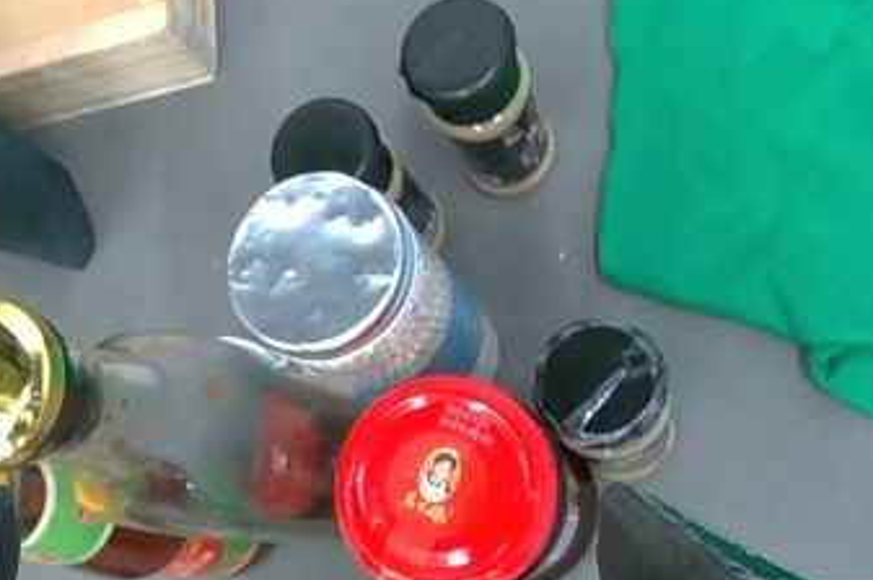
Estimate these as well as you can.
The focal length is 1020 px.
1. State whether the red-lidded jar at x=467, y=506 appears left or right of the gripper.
The red-lidded jar at x=467, y=506? right.
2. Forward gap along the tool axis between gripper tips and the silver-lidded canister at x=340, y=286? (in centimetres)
13.1 cm in the pointing direction.
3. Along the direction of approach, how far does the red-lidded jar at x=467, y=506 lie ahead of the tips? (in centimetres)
7.5 cm ahead.
